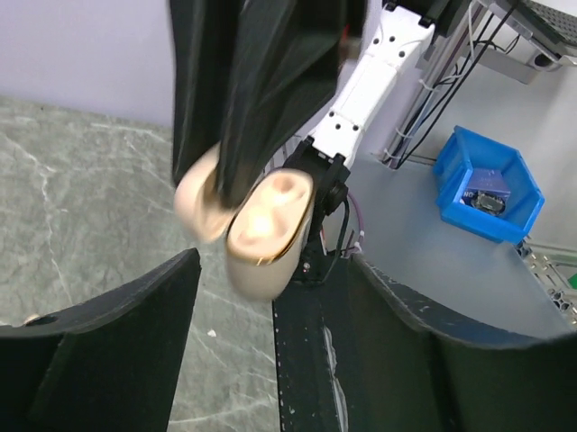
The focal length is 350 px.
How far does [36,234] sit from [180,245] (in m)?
0.17

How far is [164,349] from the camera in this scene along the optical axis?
10.7cm

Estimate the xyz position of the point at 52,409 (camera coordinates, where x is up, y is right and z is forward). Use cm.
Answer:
(-3.3, -4.0, 6.0)

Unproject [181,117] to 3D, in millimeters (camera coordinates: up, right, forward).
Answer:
(34, -35, 118)

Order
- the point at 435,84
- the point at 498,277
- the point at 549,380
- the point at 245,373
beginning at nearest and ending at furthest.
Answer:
the point at 549,380 < the point at 245,373 < the point at 498,277 < the point at 435,84

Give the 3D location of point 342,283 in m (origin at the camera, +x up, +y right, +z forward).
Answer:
(-0.092, 0.078, 0.502)

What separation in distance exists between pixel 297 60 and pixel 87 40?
636mm

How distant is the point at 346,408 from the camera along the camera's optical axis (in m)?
0.38

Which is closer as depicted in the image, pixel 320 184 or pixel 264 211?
pixel 264 211

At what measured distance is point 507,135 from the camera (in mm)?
797

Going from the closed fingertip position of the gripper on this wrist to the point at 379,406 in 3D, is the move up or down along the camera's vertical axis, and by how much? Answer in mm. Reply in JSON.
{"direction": "down", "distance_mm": 34}

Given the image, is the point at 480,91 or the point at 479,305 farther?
the point at 480,91

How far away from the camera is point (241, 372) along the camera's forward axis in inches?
14.85

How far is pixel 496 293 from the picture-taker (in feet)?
1.91

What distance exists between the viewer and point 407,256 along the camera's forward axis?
0.59m

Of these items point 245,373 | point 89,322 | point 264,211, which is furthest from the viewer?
point 245,373

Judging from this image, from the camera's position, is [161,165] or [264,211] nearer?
[264,211]

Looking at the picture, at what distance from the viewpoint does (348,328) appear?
448 mm

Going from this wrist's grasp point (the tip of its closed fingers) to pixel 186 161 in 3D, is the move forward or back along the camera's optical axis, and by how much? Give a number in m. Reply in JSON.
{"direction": "back", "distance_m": 0.029}

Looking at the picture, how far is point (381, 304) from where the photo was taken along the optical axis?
0.314 feet

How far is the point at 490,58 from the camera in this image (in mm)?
649

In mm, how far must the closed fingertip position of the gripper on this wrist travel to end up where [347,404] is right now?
302

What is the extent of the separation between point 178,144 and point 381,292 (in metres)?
0.08

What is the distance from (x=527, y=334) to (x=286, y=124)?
579mm

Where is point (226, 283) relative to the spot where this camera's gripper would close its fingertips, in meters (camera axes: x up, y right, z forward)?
(-0.067, -0.072, 0.305)

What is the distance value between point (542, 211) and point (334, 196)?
792 mm

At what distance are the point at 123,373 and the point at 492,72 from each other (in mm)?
843
